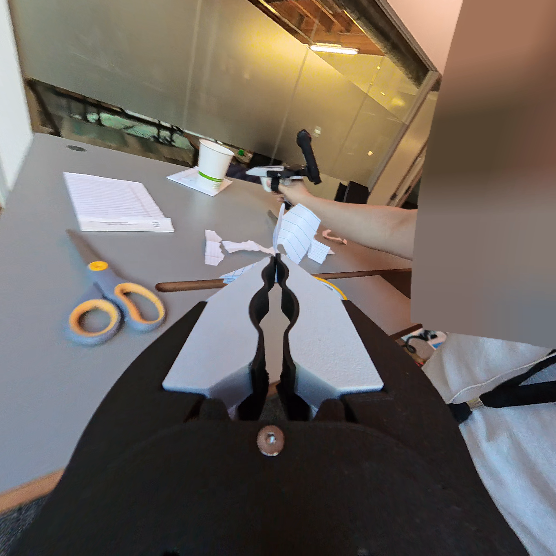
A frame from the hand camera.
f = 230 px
What distance separates the spot at column 43, row 336 from the camera?
a. 20.6 centimeters b. 10.4 centimeters
a
What distance separates the spot at column 189, row 394 from the camera?
a. 11.6 centimeters b. 6.3 centimeters
b
What distance separates the spot at column 505, row 514 from the camera?
a. 33.8 centimeters b. 21.2 centimeters
b
What distance separates the spot at column 17, row 426 from the camera?
a. 15.7 centimeters b. 28.6 centimeters
a
What distance separates the spot at column 270, row 373 from the camera?
a. 26.1 centimeters b. 13.0 centimeters c. 6.5 centimeters
a
What distance separates the spot at column 495, row 439 from the camera?
a. 5.5 centimeters b. 47.7 centimeters c. 23.2 centimeters d. 11.3 centimeters
c
depth from camera for the spot at column 116, row 27
a. 92.3 centimeters b. 143.8 centimeters
b
